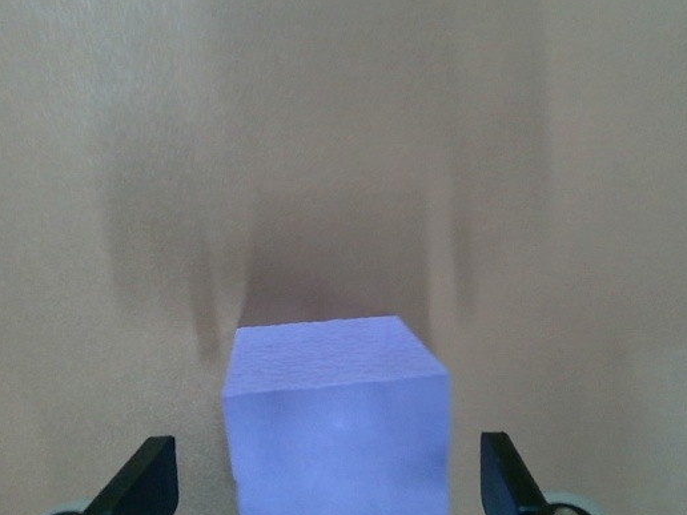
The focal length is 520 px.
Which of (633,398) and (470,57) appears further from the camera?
(633,398)

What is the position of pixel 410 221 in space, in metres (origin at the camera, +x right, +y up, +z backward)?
(0.025, 0.013, -0.191)

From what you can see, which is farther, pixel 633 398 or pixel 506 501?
pixel 633 398

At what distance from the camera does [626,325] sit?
0.688 ft

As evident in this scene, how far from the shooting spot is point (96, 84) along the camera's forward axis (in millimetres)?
170

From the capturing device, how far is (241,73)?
0.576 ft

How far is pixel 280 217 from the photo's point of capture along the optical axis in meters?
0.185

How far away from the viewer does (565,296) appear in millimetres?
204

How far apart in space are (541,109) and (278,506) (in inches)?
6.35

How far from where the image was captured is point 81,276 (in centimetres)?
18.0

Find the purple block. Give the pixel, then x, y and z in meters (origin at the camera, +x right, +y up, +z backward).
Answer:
(333,447), at (-0.002, -0.048, -0.130)

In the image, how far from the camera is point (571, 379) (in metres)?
0.210

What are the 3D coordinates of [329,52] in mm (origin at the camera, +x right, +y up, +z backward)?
(-5, 71, -178)

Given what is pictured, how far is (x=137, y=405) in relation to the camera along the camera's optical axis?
0.620 feet

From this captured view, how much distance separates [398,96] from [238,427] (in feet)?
0.404

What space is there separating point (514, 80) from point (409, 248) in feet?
0.241

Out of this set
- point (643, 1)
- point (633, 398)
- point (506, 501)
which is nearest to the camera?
point (506, 501)

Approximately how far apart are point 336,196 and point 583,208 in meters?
0.098
